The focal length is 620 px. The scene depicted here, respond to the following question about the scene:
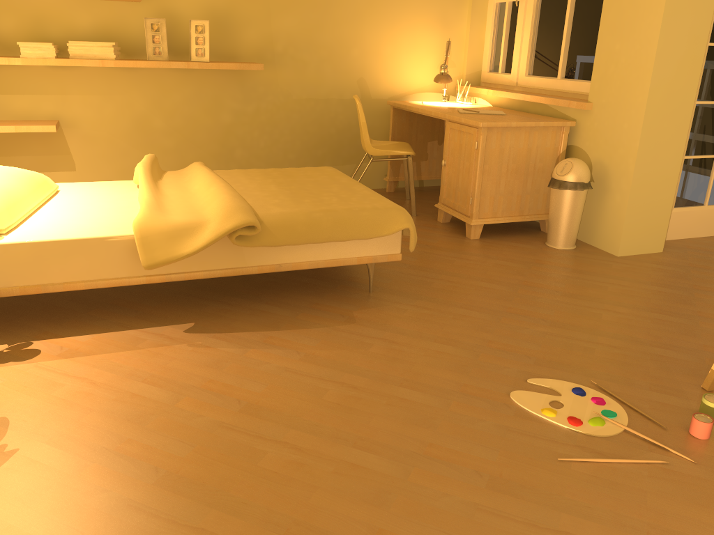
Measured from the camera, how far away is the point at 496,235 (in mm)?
3955

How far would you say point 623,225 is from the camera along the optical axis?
3.57 metres

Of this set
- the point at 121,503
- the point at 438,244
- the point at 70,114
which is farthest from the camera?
the point at 70,114

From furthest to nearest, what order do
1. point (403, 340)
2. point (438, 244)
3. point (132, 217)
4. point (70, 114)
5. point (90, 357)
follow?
point (70, 114)
point (438, 244)
point (132, 217)
point (403, 340)
point (90, 357)

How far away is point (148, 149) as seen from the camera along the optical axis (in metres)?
4.41

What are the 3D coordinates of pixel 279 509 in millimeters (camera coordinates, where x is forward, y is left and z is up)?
(1564, 195, -613)

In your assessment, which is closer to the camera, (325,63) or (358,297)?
(358,297)

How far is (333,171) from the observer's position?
3557 millimetres

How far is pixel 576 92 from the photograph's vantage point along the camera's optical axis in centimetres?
401

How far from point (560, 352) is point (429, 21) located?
3298 millimetres

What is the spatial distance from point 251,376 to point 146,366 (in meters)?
0.39

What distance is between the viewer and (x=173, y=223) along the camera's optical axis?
8.11 ft

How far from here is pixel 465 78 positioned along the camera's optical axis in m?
5.04

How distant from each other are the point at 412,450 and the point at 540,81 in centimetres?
333

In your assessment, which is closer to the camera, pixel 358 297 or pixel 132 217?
pixel 132 217

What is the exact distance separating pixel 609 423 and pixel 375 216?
4.20ft

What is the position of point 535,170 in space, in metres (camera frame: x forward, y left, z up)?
(3.88, -1.12, 0.61)

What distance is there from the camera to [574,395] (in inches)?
83.8

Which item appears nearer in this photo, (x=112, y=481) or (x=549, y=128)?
(x=112, y=481)

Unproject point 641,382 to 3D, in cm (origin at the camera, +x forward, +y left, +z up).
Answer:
(224, -103, -42)

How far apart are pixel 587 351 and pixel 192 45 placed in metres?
3.19

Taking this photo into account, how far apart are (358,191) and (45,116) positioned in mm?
2399

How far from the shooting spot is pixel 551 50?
4.25 m
